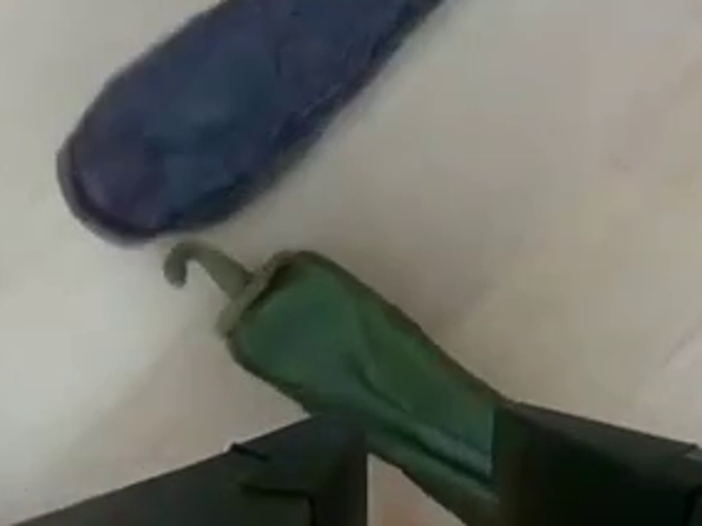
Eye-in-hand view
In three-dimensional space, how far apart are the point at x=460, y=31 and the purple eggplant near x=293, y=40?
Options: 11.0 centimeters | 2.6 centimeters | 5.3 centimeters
5.3 centimeters
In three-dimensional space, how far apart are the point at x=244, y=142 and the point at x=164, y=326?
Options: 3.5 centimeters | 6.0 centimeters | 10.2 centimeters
6.0 centimeters
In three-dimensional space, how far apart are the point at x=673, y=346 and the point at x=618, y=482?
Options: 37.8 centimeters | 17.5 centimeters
17.5 centimeters
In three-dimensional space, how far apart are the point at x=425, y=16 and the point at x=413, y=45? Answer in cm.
0.9 centimeters
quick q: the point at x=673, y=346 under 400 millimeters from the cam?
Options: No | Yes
Yes
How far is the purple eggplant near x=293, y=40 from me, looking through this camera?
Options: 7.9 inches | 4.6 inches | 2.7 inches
7.9 inches
